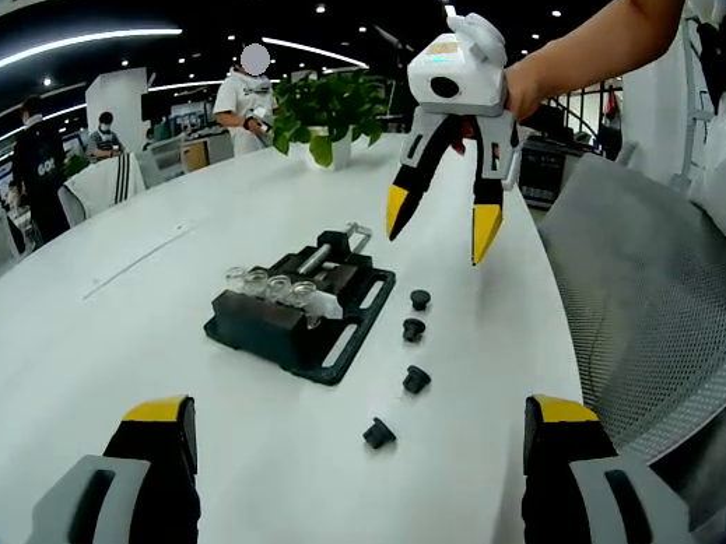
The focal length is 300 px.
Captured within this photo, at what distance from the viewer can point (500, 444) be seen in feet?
0.484

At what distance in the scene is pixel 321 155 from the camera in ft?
2.443

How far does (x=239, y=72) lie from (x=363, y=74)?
1180 millimetres

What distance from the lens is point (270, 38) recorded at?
4.175 m

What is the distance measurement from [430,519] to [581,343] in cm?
22.4

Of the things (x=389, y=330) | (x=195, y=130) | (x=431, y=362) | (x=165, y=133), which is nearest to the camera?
(x=431, y=362)

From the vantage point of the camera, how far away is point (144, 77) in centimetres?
352.1

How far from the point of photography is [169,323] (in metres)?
0.251

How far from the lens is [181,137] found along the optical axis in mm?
2620

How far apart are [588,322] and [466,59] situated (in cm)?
26.7

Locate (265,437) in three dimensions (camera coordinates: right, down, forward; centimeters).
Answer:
(-6.1, 10.4, 15.9)

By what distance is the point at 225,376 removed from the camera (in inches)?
7.87

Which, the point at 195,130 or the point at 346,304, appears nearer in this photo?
the point at 346,304

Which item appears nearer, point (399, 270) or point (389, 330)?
point (389, 330)

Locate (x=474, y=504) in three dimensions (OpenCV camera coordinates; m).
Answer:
(0.062, 0.127, 0.116)

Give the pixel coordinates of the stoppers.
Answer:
(417, 379)

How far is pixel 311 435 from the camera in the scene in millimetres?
162

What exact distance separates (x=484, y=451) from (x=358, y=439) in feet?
0.258
